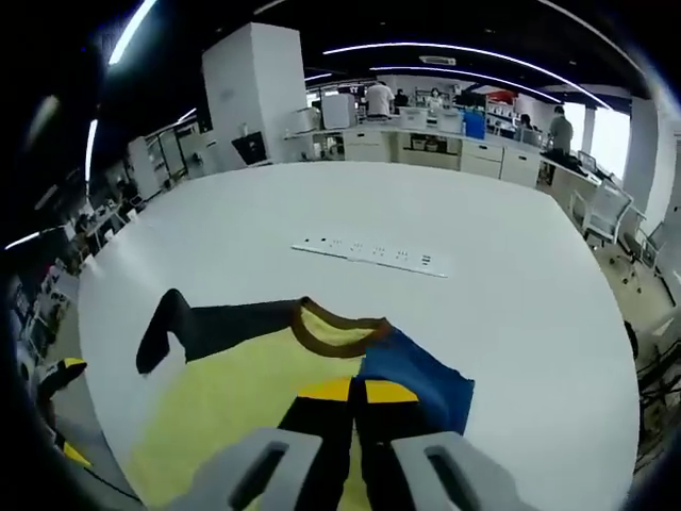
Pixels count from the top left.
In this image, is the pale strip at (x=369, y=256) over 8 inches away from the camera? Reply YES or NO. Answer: YES
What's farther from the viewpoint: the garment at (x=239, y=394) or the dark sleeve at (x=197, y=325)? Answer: the dark sleeve
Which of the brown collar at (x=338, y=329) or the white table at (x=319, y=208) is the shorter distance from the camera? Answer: the brown collar
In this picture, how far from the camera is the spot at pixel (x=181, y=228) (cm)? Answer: 62 centimetres
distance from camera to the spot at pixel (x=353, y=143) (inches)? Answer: 78 inches
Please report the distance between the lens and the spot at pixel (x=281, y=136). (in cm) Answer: 236 centimetres
